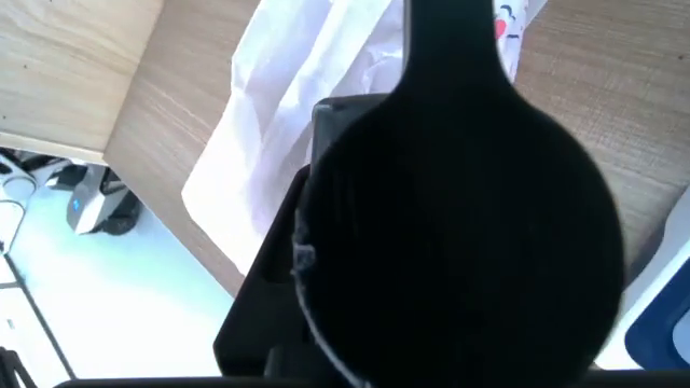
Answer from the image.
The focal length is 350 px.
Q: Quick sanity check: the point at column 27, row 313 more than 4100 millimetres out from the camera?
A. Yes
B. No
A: B.
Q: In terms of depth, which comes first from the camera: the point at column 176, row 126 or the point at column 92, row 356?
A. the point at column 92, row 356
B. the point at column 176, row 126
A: B.
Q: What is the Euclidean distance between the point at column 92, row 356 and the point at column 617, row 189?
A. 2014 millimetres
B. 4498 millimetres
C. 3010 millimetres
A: A.
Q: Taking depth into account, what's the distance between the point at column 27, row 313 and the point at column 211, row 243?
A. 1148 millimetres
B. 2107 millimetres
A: B.
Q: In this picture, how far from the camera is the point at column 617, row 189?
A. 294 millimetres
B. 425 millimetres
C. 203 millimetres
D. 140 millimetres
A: C.
